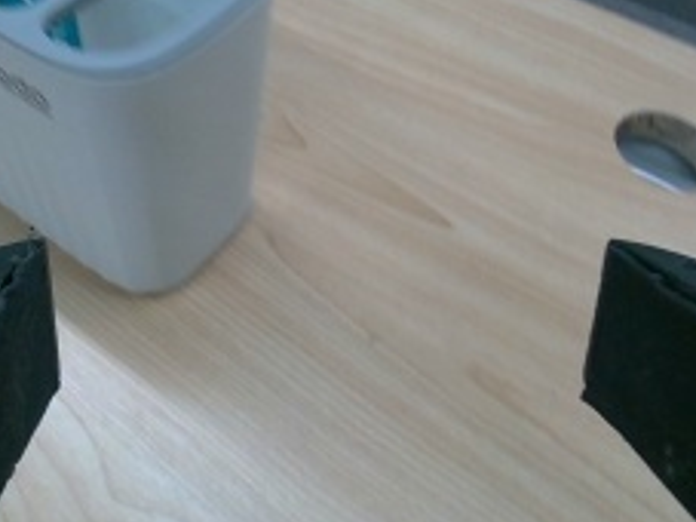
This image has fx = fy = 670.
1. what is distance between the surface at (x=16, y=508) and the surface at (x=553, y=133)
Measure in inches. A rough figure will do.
~11 in
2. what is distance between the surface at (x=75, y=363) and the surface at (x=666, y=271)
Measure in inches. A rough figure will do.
~8 in
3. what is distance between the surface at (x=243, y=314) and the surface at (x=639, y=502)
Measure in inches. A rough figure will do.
~6 in
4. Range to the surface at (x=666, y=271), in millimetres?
~88 mm
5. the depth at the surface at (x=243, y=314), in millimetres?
~245 mm
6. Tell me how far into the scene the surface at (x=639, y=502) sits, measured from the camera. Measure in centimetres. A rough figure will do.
~23 cm
